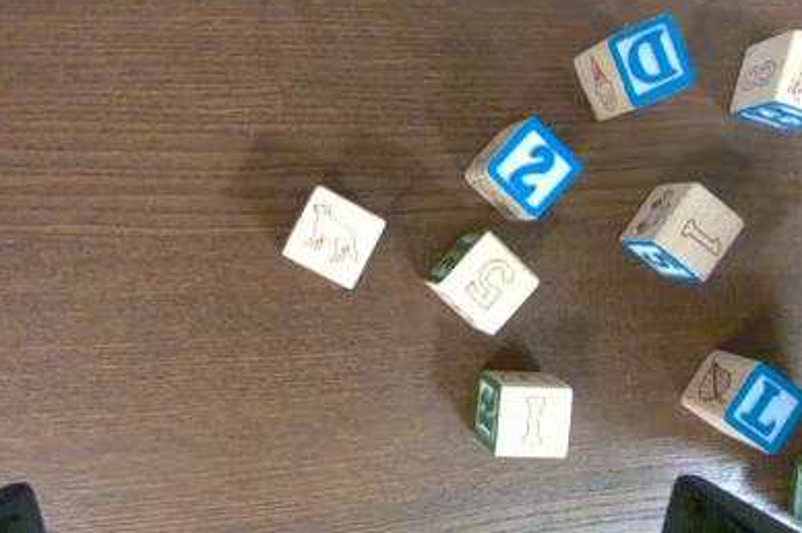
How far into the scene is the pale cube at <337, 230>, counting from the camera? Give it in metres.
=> 0.258
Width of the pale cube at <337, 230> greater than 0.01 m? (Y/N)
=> Y
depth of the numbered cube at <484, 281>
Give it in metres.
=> 0.266
